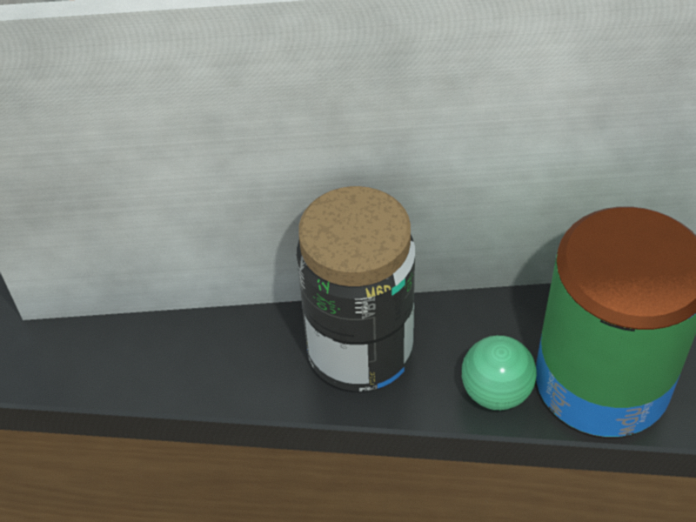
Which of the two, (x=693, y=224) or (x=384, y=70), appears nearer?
(x=384, y=70)

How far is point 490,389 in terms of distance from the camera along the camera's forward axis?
57.1 centimetres

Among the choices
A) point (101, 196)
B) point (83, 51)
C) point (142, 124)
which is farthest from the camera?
point (101, 196)

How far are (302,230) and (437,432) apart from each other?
14.0cm

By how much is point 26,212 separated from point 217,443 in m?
0.167

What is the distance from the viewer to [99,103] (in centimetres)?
51.4

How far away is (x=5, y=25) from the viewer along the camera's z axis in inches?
18.71

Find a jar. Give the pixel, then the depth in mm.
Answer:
(357, 287), 532 mm

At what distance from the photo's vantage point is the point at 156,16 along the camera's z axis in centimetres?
47.6

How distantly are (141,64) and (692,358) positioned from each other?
0.342 m

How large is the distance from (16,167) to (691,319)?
1.098 ft

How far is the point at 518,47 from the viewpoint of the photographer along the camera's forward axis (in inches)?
19.80

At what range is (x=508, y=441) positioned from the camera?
23.11 inches

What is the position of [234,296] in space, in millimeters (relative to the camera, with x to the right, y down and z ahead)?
(-67, 21, 640)

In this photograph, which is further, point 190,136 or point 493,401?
point 493,401

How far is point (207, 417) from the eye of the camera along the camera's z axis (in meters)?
0.601

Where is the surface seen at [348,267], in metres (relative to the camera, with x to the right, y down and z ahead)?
(0.000, 0.003, 0.520)

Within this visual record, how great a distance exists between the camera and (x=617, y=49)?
50.8 cm
